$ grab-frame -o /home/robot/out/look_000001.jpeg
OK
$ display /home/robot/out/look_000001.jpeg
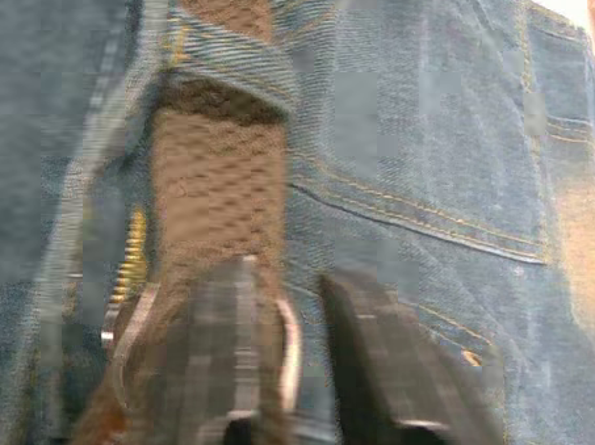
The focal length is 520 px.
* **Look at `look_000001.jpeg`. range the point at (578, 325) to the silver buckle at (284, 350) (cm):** 21.7
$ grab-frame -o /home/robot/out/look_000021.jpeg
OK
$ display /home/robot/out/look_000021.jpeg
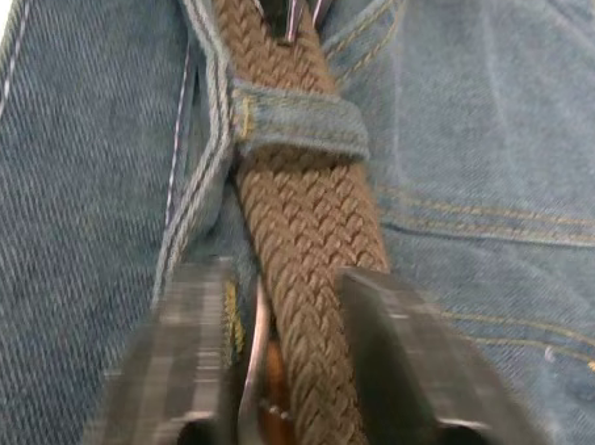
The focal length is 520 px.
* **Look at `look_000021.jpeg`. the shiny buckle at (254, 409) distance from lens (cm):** 9.7
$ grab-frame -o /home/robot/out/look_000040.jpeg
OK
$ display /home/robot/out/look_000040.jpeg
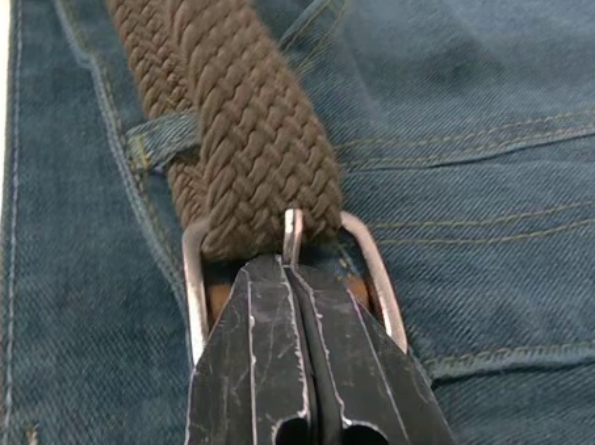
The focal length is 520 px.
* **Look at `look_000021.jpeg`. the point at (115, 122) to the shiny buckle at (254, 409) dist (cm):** 6.6
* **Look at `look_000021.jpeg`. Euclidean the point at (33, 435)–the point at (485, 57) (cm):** 18.3
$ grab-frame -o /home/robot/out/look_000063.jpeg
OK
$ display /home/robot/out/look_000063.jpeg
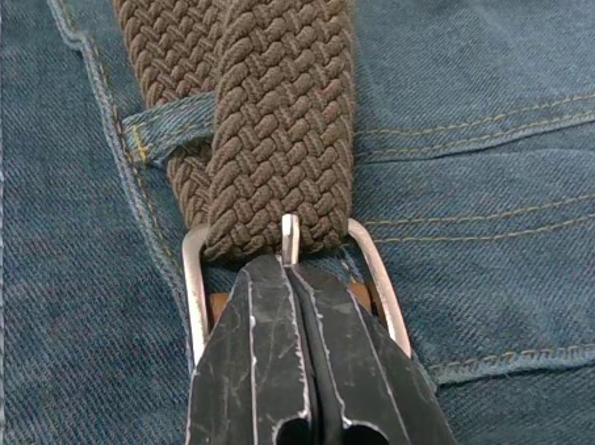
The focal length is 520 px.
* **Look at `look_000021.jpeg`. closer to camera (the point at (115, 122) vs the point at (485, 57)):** point at (115, 122)
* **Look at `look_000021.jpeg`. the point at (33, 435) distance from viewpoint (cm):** 8.3
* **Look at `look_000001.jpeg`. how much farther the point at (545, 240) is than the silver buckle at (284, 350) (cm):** 15.8
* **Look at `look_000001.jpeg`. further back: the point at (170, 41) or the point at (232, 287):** point at (170, 41)
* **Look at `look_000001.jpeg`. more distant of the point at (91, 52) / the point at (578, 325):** point at (578, 325)
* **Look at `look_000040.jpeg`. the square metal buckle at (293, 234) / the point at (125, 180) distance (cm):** 4.6
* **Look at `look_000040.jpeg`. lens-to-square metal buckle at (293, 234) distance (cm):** 9.5
